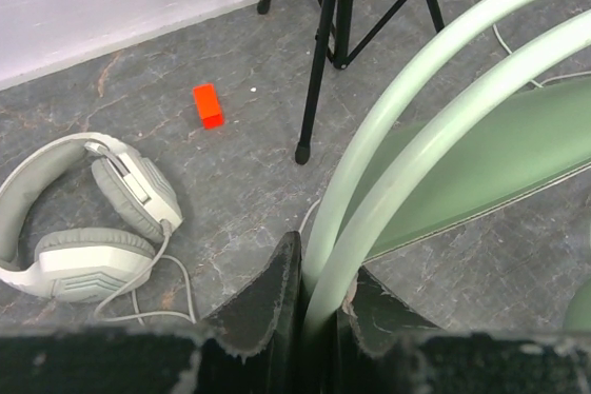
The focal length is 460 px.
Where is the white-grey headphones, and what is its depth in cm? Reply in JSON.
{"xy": [95, 262], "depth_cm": 41.3}
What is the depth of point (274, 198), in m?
0.546
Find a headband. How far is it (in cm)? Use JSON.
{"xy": [529, 59], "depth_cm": 8.3}
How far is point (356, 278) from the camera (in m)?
0.103
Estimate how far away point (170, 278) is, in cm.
50.0
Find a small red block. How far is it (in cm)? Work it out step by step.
Location: (207, 104)
Opposite edges: (201, 84), (215, 127)
Size in the image = sqrt((215 - 201)^2 + (127 - 84)^2) = 45 px
Physical size: about 5.9 cm
Distance from the camera = focal length * physical size / size in the image = 460 * 5.9 / 45 = 60.3 cm
